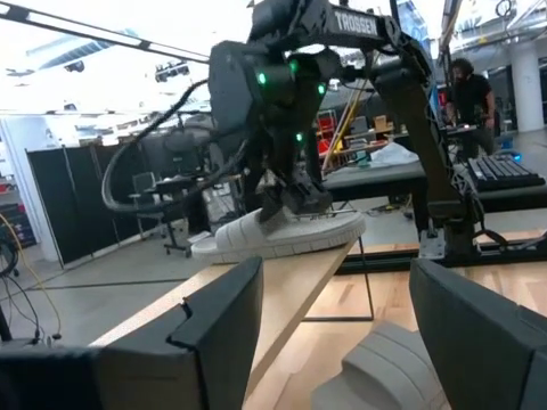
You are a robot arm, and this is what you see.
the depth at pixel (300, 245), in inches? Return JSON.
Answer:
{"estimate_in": 18.4}
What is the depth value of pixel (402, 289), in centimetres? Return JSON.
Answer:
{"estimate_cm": 61.8}
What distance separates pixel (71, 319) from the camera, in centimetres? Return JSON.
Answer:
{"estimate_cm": 324.8}
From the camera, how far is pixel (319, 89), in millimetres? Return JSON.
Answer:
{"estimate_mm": 383}
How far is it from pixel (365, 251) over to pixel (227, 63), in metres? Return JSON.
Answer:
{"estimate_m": 0.573}
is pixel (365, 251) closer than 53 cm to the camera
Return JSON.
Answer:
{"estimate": false}
